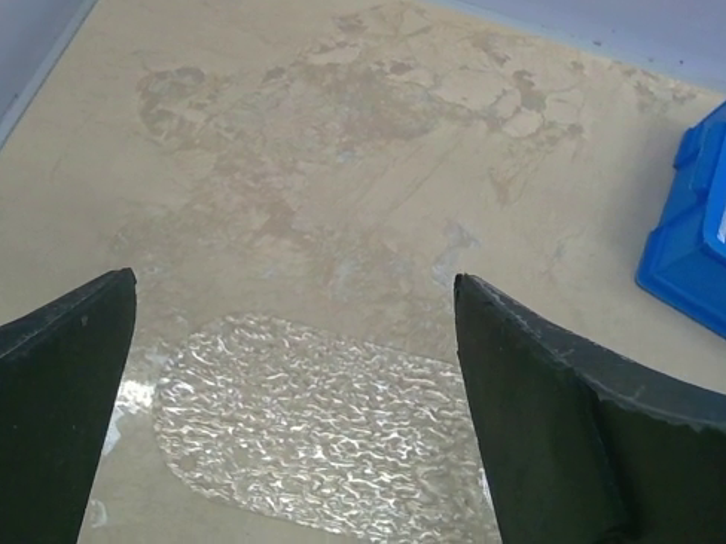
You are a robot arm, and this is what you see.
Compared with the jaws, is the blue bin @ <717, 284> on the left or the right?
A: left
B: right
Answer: B
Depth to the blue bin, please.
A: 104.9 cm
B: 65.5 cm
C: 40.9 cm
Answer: C
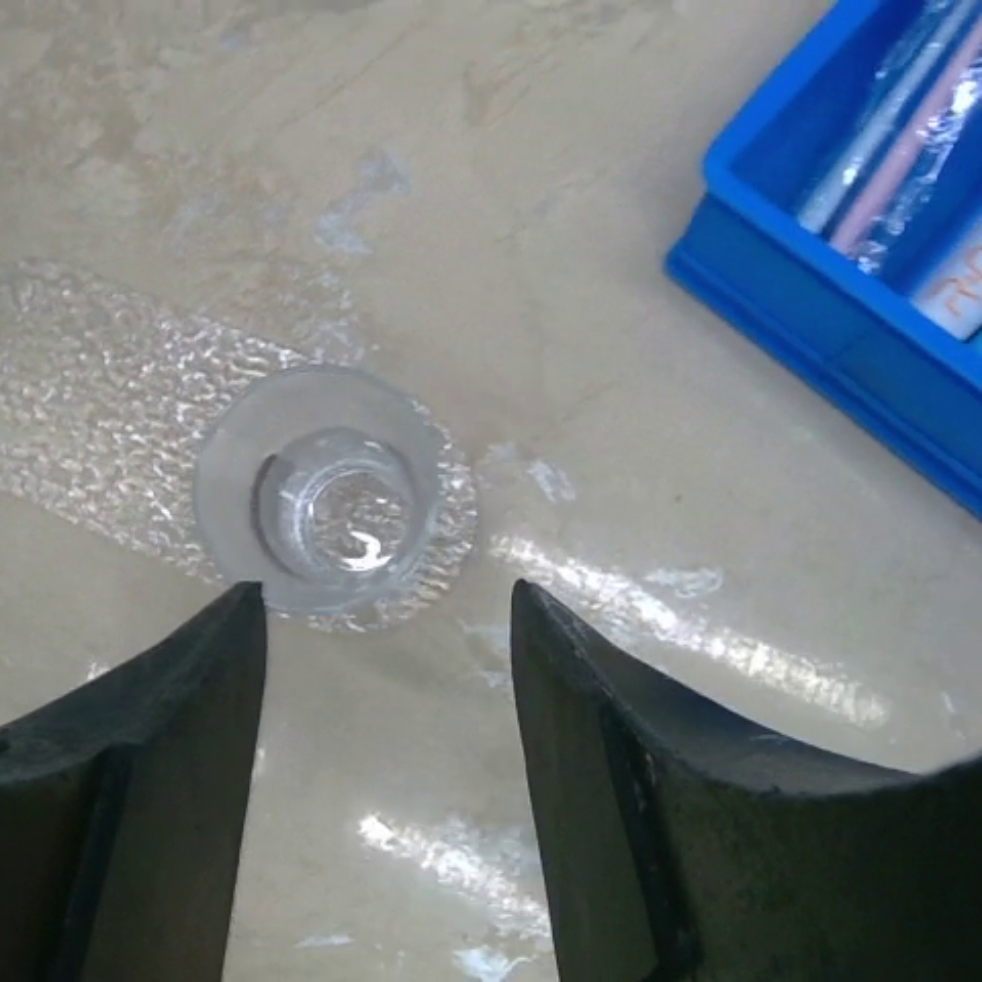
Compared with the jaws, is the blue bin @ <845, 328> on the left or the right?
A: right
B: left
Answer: A
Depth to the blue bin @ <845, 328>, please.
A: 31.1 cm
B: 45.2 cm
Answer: A
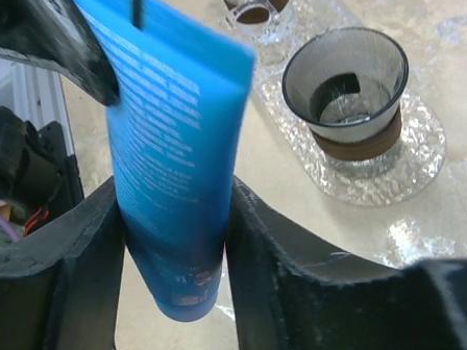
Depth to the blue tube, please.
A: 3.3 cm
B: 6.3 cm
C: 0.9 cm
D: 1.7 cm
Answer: B
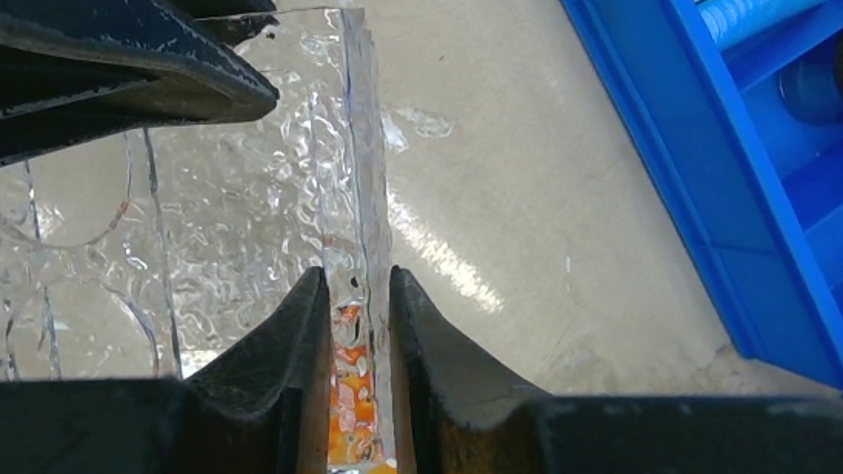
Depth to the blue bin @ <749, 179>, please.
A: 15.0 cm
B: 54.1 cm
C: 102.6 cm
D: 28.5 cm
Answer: D
